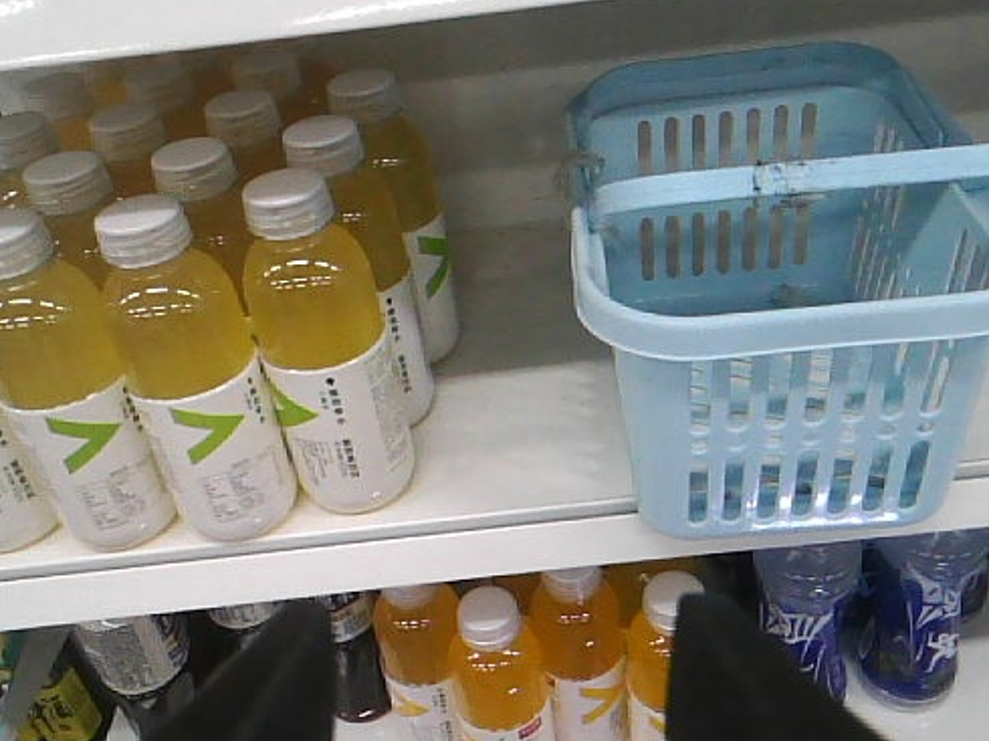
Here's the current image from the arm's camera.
How far away from the fingertips is the basket near (x=812, y=318)?
A) 306 mm
B) 141 mm
C) 663 mm
=> A) 306 mm
